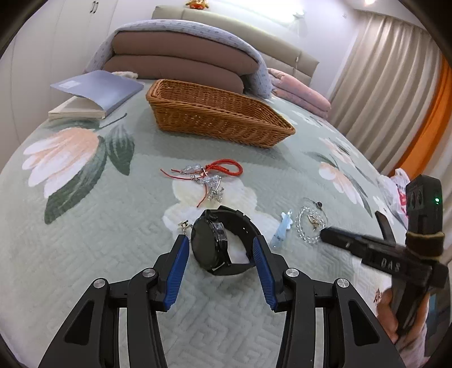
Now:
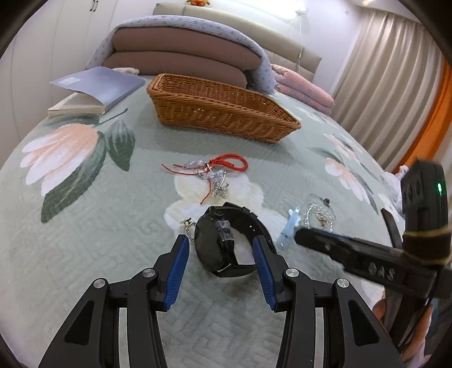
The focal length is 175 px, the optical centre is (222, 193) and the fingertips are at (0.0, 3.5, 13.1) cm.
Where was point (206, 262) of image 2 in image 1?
[202, 261]
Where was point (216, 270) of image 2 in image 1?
[211, 268]
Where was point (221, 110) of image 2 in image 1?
[217, 117]
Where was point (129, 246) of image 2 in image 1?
[130, 246]
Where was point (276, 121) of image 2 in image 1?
[271, 127]
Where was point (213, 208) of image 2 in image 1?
[208, 211]
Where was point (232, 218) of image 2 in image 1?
[227, 221]
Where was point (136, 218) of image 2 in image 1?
[136, 219]
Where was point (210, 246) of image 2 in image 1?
[206, 246]
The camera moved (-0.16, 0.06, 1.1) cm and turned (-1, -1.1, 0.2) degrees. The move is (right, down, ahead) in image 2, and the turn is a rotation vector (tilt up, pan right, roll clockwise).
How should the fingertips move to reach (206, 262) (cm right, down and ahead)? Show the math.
In image 1: (202, 261)
Lens distortion: small
With the camera's turn undone = (202, 261) rotated by (1, 1.1, -0.2) degrees = (206, 257)
Shift in y = 257 − 262 = -5 px, too small to triangulate
Estimated depth ≈ 12.9 cm
Right of the camera ≈ -1.2 cm
Down from the camera ≈ 5.4 cm
From the fingertips = (right, down, depth) − fingertips = (-1.2, 5.4, 12.9) − (0.0, 3.5, 13.1) = (-1.2, 1.9, -0.2) cm
Is that point where the fingertips would close? maybe
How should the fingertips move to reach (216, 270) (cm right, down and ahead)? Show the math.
In image 1: (211, 268)
Lens distortion: small
With the camera's turn undone = (211, 268) rotated by (1, 1.1, -0.2) degrees = (215, 264)
Shift in y = 264 − 270 = -6 px, too small to triangulate
Estimated depth ≈ 12.2 cm
Right of the camera ≈ -0.4 cm
Down from the camera ≈ 5.7 cm
From the fingertips = (right, down, depth) − fingertips = (-0.4, 5.7, 12.2) − (0.0, 3.5, 13.1) = (-0.4, 2.2, -0.9) cm
Is that point where the fingertips would close? no
